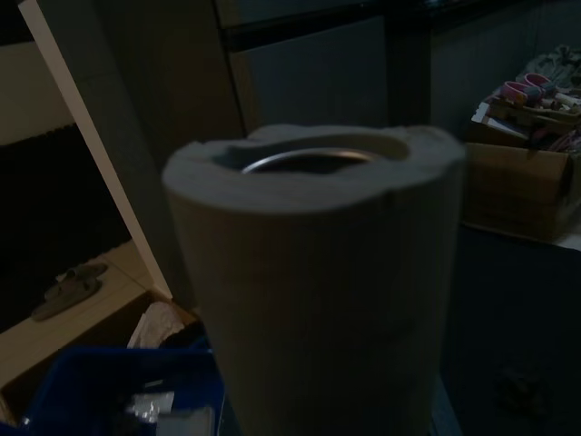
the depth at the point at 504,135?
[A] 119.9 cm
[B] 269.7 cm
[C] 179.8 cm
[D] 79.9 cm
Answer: A
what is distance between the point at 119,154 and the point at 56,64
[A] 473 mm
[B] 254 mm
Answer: B
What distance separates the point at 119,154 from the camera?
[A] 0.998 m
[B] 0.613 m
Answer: A
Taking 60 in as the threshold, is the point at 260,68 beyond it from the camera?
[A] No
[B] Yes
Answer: A
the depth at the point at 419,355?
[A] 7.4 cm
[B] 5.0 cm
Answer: A
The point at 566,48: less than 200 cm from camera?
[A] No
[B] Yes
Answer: B
